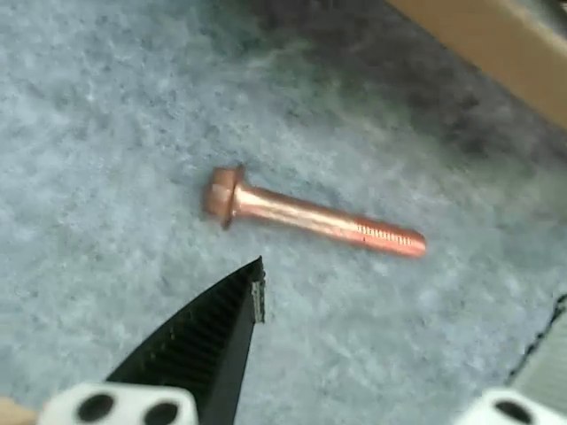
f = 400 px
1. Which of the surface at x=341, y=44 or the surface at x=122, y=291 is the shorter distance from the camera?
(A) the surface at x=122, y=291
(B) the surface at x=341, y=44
B
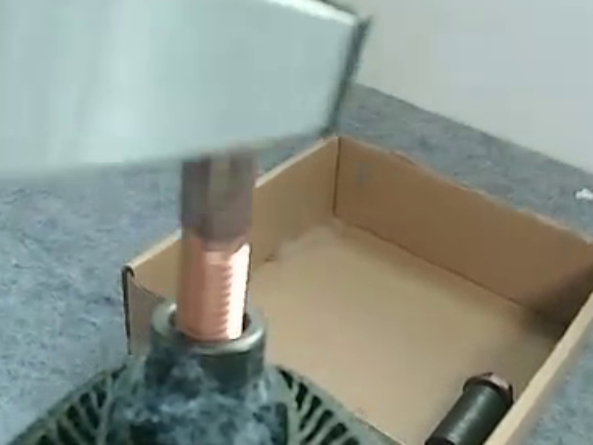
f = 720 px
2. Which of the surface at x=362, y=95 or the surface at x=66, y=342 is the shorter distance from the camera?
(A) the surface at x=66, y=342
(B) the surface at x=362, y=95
A
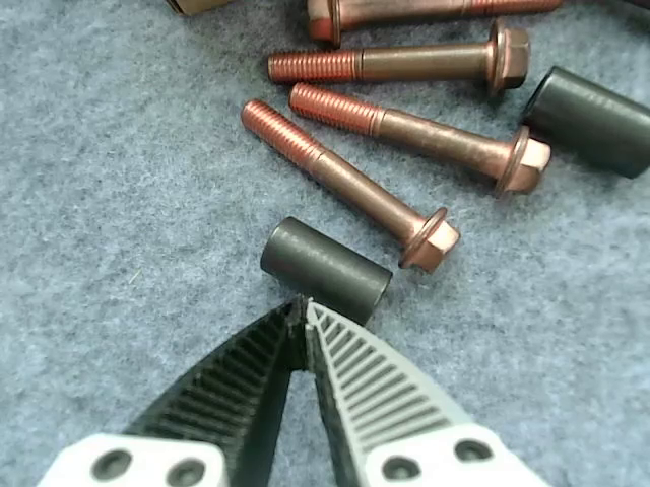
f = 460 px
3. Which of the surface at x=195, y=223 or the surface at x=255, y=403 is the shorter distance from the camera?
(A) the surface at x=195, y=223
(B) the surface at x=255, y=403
B
